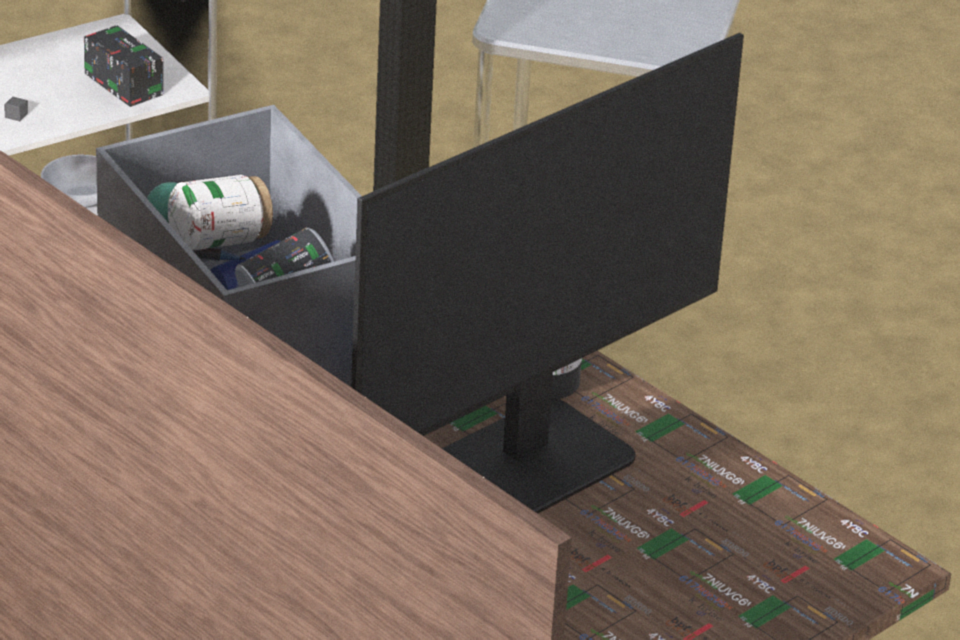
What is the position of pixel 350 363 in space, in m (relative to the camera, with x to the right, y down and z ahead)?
(-0.166, 0.056, 4.453)

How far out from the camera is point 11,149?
18.325ft

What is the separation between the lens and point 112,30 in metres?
5.766

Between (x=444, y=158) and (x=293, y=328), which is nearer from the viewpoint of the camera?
(x=293, y=328)

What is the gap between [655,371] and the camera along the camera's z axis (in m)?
6.189

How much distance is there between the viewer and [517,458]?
4.386m

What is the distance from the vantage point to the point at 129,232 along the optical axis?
4522 mm

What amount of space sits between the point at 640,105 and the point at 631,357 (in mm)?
2040

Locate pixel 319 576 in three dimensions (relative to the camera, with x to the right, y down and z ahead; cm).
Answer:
(-18.3, 29.2, 396.2)

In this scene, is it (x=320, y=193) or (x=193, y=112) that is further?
(x=193, y=112)

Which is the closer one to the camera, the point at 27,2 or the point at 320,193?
the point at 320,193

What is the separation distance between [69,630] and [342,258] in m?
0.601

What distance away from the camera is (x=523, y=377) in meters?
4.299

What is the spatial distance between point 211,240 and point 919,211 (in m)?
2.517

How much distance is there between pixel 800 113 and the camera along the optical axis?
695.0 centimetres

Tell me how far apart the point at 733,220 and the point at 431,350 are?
8.309 feet

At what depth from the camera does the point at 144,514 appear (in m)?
4.203
